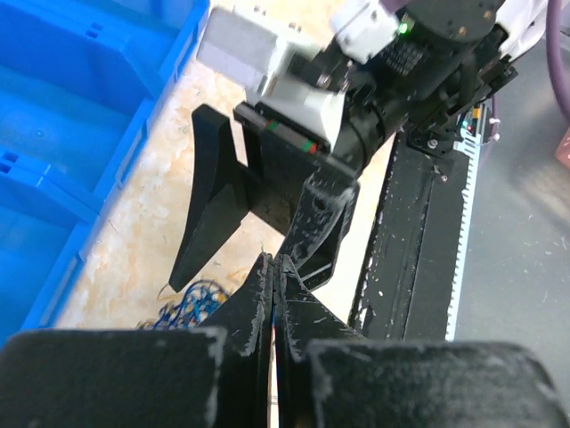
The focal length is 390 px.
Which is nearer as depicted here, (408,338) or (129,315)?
(129,315)

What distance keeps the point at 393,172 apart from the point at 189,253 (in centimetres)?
36.8

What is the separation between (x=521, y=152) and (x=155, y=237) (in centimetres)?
56.5

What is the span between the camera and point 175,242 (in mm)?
426

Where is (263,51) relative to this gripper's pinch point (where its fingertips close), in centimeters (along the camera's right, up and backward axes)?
(-0.4, 8.3, -0.1)

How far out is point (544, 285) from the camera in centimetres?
53.8

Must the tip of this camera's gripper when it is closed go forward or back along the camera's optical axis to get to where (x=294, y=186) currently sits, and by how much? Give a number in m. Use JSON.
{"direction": "forward", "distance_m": 0.069}

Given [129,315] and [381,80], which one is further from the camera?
[129,315]

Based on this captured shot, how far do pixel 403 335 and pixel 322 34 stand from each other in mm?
444

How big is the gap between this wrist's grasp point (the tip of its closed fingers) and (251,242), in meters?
0.303

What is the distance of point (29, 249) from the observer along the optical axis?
38.1 centimetres

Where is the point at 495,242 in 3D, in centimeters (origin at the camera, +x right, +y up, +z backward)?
(29.2, -3.9, -54.0)

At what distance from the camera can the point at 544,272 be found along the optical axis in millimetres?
546

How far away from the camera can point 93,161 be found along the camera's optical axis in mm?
427

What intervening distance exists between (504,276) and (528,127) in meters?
0.271

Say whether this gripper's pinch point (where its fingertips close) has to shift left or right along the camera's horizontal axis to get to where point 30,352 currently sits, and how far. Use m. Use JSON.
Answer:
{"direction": "left", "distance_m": 0.018}

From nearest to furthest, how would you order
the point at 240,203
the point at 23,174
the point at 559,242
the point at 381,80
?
the point at 381,80, the point at 240,203, the point at 23,174, the point at 559,242

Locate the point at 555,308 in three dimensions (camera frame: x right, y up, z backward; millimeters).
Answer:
(369, -128, -530)

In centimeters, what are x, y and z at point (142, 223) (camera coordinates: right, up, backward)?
(-15.9, -1.0, -42.3)

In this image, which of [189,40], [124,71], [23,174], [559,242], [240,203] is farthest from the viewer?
[559,242]

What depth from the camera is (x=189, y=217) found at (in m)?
0.239

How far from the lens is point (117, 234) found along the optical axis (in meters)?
0.412

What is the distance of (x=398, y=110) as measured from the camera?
0.247m

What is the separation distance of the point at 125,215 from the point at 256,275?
0.348 metres

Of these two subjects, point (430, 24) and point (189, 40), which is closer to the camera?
point (430, 24)

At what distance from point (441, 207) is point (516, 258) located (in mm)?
128

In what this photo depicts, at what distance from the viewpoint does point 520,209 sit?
0.572 meters
